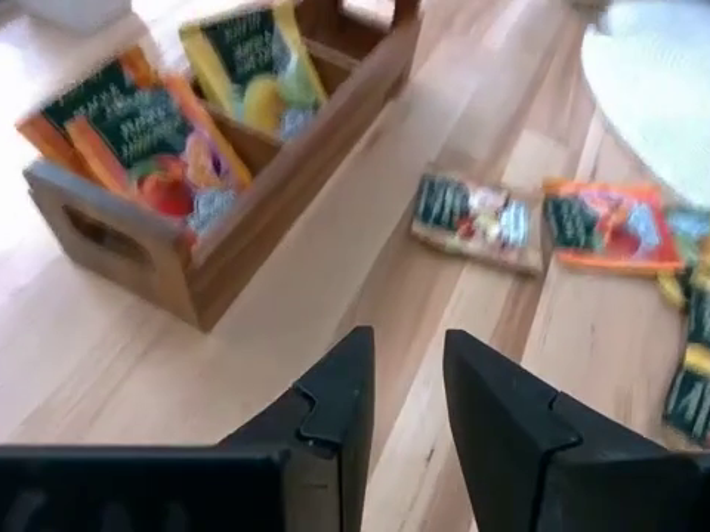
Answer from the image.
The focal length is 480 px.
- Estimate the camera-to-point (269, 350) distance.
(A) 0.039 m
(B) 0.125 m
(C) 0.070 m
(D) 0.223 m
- D
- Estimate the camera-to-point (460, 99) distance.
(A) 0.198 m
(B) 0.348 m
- B
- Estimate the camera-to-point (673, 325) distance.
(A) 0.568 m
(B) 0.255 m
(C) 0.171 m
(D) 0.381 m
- B
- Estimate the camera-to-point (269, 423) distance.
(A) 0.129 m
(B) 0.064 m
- B
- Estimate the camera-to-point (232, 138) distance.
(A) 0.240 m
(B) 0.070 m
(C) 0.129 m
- A
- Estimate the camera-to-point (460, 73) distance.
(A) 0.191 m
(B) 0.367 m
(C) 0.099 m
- B
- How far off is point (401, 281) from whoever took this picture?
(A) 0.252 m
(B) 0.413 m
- A
